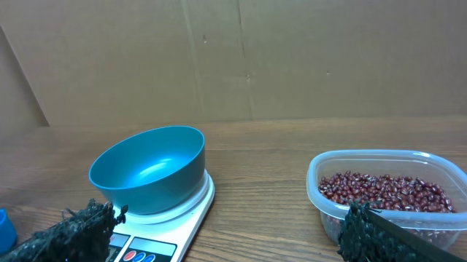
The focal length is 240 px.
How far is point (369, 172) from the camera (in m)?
0.32
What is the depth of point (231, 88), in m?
0.64
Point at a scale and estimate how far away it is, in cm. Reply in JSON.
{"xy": [153, 239], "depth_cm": 30.4}
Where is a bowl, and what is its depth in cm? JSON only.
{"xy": [147, 172], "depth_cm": 41.1}
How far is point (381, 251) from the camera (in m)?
0.07
